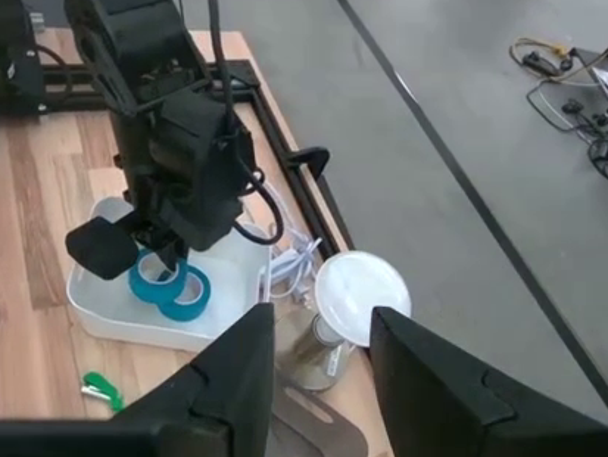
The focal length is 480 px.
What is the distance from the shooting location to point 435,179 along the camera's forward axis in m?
2.31

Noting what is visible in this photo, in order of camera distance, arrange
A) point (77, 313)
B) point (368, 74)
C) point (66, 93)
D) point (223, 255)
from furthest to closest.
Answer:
point (368, 74) > point (66, 93) > point (223, 255) > point (77, 313)

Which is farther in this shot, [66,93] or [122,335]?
[66,93]

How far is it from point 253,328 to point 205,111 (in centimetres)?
29.8

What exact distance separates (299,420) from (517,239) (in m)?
2.00

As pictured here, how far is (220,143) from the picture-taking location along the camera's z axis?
0.36m

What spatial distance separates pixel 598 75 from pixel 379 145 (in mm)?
1893

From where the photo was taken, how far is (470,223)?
2212mm

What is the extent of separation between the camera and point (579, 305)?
6.992ft

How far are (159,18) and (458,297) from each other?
5.834 feet

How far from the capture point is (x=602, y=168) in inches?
112.99

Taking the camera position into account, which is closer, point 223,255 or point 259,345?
point 259,345

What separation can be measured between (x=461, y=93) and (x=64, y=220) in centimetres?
269.2

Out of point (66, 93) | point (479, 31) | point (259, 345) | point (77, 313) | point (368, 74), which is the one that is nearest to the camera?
point (259, 345)

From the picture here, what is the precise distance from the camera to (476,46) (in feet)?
10.65

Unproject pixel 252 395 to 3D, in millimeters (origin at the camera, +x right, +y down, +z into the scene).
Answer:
(-8, 25, 72)

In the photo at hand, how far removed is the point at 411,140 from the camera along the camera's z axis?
7.964 ft

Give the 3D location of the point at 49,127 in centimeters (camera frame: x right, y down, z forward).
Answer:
(-34.6, -13.7, 63.2)

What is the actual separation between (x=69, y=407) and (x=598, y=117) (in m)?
3.46

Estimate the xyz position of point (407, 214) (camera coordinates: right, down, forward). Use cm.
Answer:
(44.5, -5.9, 210.8)

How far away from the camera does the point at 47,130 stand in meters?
0.63

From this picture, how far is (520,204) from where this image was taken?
2413 mm

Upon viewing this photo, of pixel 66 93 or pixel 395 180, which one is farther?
pixel 395 180
